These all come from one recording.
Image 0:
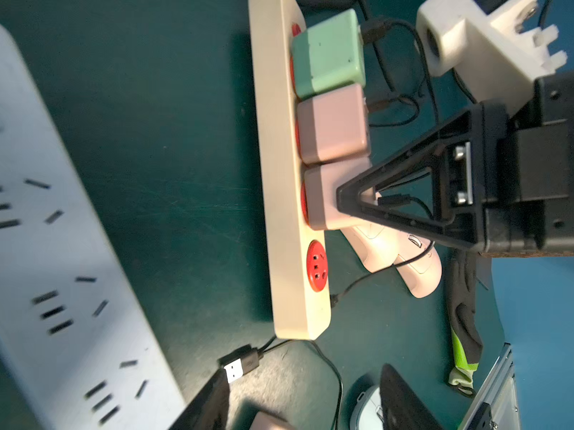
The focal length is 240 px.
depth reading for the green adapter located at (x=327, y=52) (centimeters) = 15.7
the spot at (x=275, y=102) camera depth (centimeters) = 16.9
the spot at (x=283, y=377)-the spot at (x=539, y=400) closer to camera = spot at (x=283, y=377)
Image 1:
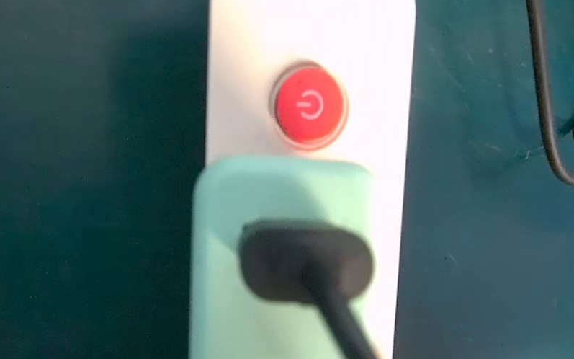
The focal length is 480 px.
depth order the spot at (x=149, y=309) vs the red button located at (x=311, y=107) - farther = spot at (x=149, y=309)
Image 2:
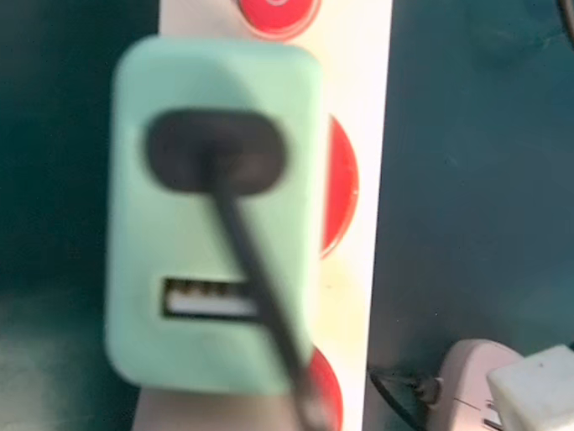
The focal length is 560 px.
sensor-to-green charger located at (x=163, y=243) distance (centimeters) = 7.0
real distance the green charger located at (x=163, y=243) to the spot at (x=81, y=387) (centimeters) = 8.3
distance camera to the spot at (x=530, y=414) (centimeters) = 13.2
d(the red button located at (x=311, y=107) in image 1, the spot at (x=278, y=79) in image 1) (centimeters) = 0.8
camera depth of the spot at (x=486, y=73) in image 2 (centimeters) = 26.9
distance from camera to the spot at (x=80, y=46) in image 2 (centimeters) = 12.4
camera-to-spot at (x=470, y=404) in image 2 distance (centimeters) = 24.9
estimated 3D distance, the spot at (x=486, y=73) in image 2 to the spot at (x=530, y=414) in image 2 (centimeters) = 17.5
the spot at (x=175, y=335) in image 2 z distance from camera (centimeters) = 7.2
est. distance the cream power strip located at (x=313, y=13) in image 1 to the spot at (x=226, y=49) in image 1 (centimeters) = 1.8
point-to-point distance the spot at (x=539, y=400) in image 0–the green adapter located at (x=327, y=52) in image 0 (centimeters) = 83.6
